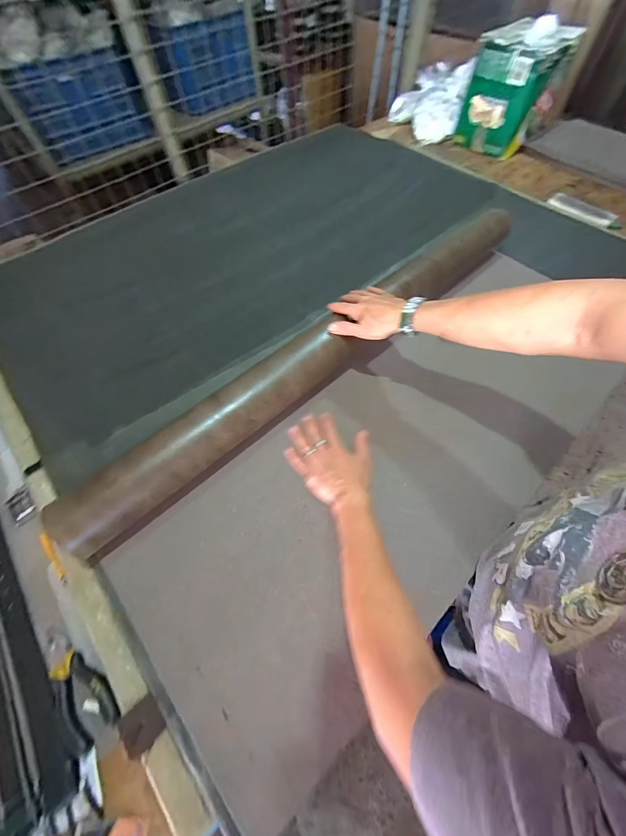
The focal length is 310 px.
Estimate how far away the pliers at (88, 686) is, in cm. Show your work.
Edges: (53, 636), (99, 747)
Real size across the view: about 15.9 cm
Size in pixels = sqrt((99 - 53)^2 + (747 - 636)^2) = 120 px
Distance from the camera = focal length * real size / size in pixels = 310 * 15.9 / 120 = 41.1 cm
